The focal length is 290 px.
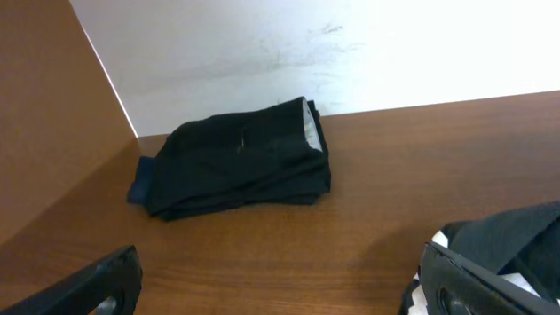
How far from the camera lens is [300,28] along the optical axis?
1.813 feet

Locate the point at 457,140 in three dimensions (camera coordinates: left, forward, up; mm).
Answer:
(-278, 446, 26)

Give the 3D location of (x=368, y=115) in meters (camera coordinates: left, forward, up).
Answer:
(-0.182, 0.588, 0.085)

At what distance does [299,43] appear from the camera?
566 mm

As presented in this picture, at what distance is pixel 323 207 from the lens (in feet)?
1.240

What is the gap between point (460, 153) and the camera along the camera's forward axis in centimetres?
41.5

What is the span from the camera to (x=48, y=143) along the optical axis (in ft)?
1.807

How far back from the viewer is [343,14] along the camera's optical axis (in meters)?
0.525

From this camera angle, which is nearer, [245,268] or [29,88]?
[245,268]

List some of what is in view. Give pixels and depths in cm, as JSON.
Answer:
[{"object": "pale wall", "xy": [353, 42], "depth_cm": 54.6}]

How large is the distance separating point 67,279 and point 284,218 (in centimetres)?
31.3

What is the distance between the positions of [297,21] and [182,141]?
312 mm

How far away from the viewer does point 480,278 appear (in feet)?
0.223

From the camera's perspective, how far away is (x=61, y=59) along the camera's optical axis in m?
0.593

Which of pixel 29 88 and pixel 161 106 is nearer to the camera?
pixel 29 88

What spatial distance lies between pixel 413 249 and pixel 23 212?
2.025 ft

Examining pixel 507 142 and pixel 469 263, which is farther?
pixel 507 142

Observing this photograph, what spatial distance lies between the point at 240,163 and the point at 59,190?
415mm
